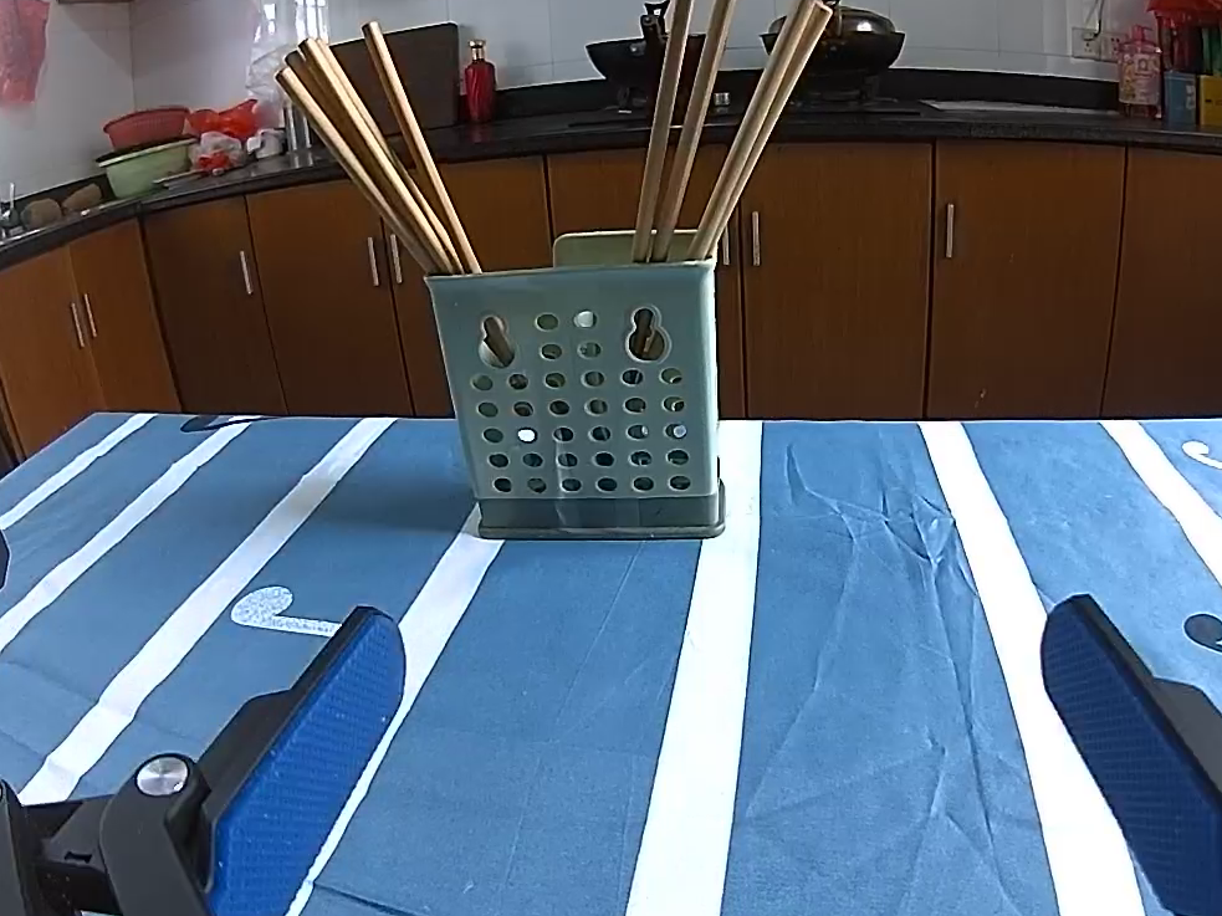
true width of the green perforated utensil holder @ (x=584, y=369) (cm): 12.7
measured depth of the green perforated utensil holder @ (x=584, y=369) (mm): 345
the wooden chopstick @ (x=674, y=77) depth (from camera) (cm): 26.9
